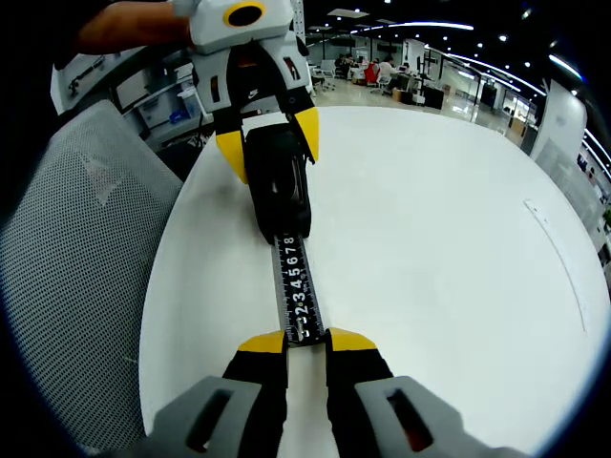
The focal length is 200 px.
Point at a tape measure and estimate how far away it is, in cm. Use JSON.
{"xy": [304, 328], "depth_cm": 11.3}
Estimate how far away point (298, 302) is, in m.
0.125
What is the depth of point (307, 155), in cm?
16.7
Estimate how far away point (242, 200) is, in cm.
21.9
